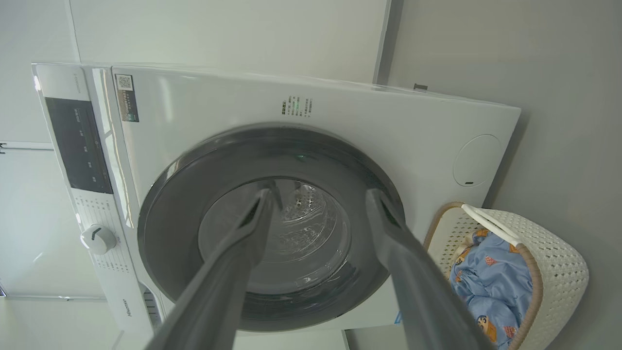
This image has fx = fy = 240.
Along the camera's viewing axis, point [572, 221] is 0.38 m out.
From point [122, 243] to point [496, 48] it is 0.88 m.
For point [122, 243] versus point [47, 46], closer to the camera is point [122, 243].
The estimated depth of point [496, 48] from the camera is 0.52 m.
